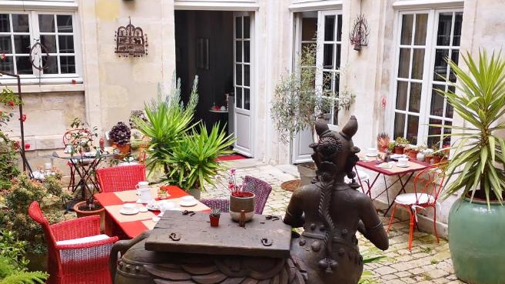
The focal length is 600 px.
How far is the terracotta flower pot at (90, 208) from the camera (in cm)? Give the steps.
Edge pixels: (73, 210), (103, 207)
True span ≈ 33.2 cm
Apparent span = √((103 − 73)² + (210 − 207)²) = 30 px
Depth = focal length × true span / apparent span = 600 × 33.2 / 30 = 664.0 cm
